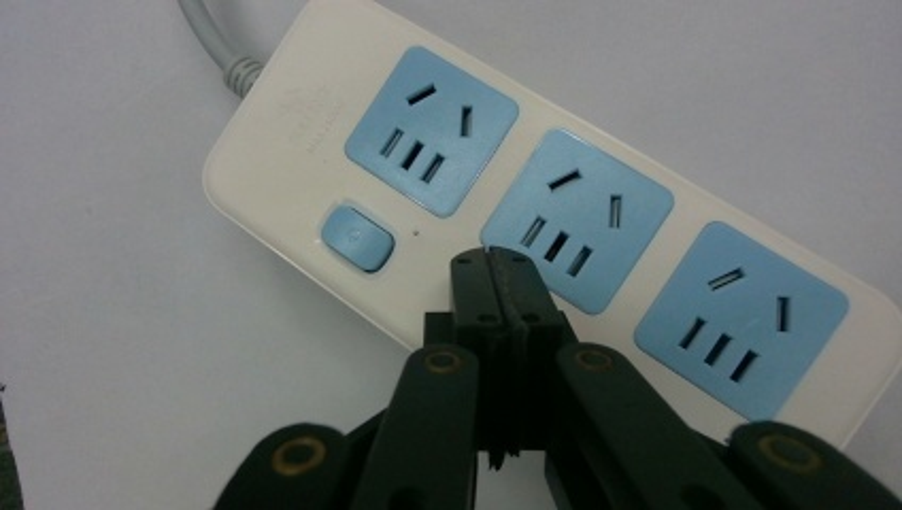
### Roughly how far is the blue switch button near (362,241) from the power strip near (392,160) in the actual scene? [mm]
Around 22 mm.

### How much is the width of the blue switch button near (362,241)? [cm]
1.1 cm or so.

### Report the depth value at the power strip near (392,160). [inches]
4.6 in.

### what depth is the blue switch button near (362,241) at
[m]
The blue switch button near (362,241) sits about 0.115 m away.

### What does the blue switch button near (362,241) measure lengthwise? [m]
Roughly 0.019 m.

